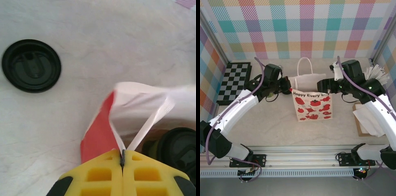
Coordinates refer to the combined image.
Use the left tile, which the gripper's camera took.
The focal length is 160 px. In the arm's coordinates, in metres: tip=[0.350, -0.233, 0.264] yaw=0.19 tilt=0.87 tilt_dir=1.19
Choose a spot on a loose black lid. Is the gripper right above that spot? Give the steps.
Loose black lid: pixel (31, 65)
Spot straight below the gripper: (50, 145)
Error right in the picture ≈ -0.049 m
Error up in the picture ≈ 0.139 m
Picture right, in the arm's axes = (cos(yaw), sin(yaw)) = (cos(0.19), sin(0.19)) = (0.982, 0.189)
Picture up, in the arm's axes = (-sin(yaw), cos(yaw)) = (-0.189, 0.982)
Move = error right * picture right + error up * picture up = -0.049 * (0.982, 0.189) + 0.139 * (-0.189, 0.982) = (-0.074, 0.127) m
Goal = tip + move = (0.350, -0.233) + (-0.074, 0.127) = (0.276, -0.106) m
Length of the move = sqrt((-0.074)^2 + 0.127^2) = 0.147 m
Lined up (within 0.02 m)? 0.147 >= 0.02, so no
